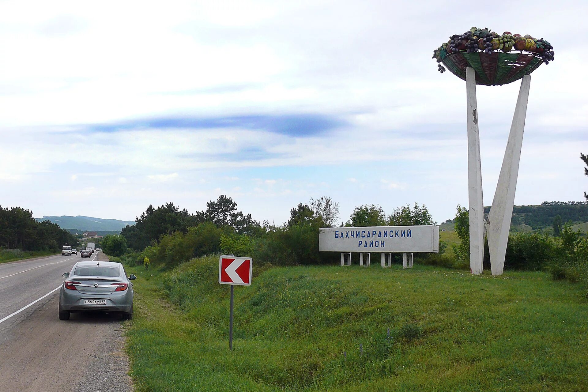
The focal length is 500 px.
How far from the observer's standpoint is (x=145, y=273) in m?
40.1

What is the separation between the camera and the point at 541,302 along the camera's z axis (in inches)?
388

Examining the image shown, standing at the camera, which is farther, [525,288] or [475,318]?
[525,288]

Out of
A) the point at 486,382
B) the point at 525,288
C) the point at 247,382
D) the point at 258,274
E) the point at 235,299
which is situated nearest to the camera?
the point at 486,382

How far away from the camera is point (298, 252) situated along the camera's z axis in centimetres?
2495

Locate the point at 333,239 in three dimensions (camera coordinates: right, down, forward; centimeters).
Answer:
(186, 204, 2338)

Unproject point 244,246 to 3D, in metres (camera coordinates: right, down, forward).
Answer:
(-2.99, 3.10, 30.23)

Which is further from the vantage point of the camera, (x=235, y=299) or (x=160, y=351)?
(x=235, y=299)

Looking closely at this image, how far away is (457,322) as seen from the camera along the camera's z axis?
9.13 metres

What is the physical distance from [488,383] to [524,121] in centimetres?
1213

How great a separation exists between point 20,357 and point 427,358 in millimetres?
7014

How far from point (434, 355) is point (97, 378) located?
5.27m

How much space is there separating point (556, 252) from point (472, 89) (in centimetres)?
668

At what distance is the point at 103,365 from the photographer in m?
8.43

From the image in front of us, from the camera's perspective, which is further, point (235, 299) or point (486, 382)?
point (235, 299)

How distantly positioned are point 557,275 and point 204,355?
31.6 feet

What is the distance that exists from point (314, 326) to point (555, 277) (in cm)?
688

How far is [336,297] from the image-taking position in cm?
1309

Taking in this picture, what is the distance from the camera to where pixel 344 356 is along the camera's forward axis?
920cm

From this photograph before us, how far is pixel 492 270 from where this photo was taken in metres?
16.2

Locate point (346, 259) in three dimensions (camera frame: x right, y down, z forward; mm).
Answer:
(2567, 3091, 24297)

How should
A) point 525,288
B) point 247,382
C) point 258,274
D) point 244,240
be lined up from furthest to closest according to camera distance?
1. point 244,240
2. point 258,274
3. point 525,288
4. point 247,382

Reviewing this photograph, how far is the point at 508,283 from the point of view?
13031 mm
